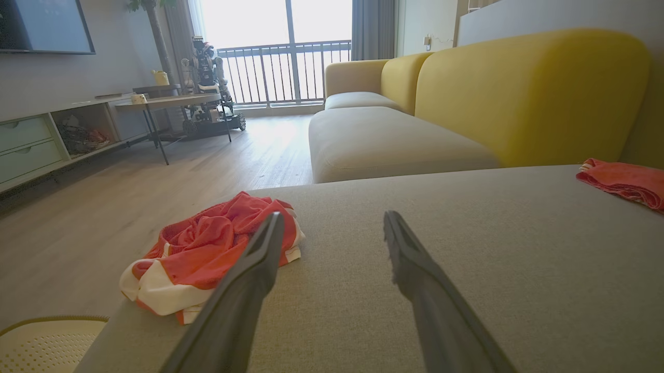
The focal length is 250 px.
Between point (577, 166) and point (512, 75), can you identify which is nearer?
point (577, 166)

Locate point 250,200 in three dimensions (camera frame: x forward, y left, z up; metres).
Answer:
(0.360, 0.115, -0.004)

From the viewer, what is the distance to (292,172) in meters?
1.725

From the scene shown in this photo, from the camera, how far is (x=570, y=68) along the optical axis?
0.623 metres

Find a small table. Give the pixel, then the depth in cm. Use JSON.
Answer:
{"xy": [166, 101], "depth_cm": 187.9}

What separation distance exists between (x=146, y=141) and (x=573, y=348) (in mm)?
3519

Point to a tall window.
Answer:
(249, 20)

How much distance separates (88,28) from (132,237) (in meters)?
2.423

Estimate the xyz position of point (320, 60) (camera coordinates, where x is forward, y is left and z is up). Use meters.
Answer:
(3.788, 0.167, 2.063)

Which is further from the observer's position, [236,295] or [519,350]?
[519,350]

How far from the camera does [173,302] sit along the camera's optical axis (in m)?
0.246

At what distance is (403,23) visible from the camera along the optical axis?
2.936 metres

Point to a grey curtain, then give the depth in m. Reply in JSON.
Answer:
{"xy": [370, 23], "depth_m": 3.366}

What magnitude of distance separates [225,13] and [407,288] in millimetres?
4650

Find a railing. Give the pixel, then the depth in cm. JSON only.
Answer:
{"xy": [290, 72], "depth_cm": 385.9}

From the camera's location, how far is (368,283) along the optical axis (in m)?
0.278

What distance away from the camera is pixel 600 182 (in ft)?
1.398

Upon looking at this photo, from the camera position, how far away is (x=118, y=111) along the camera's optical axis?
2062mm

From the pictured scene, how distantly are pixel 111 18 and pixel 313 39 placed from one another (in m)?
2.391

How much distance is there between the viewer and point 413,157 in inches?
30.29

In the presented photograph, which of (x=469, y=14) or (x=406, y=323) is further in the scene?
(x=469, y=14)
